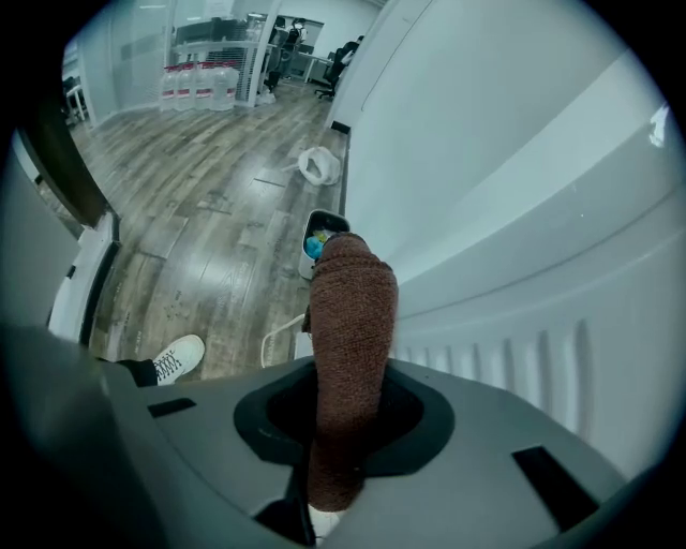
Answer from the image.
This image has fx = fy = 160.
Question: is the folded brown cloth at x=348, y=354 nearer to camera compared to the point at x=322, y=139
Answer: yes

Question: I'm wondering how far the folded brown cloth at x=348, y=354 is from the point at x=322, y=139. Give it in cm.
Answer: about 179.1 cm

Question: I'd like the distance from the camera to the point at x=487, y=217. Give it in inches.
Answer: about 8.7 in

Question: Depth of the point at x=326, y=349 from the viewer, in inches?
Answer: about 2.9 in

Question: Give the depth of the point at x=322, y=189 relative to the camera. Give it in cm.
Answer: about 95.9 cm

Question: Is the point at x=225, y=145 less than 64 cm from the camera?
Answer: no

